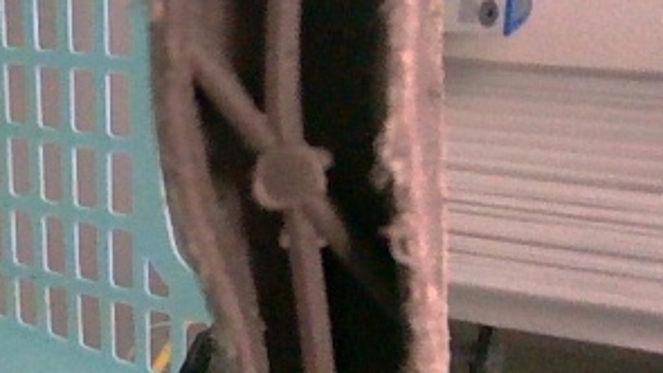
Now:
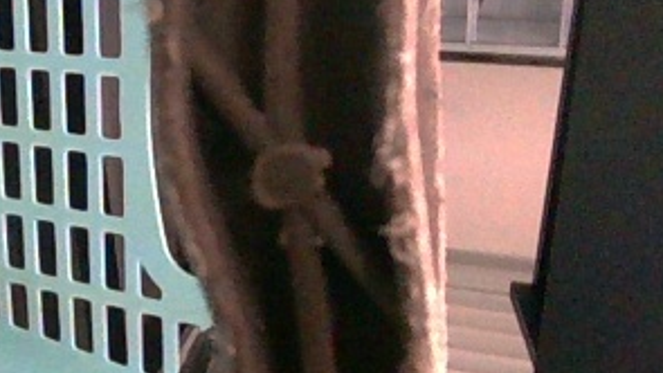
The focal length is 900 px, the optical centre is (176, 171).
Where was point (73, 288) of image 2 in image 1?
[81, 285]
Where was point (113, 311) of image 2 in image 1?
[121, 308]
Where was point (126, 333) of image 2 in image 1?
[134, 330]
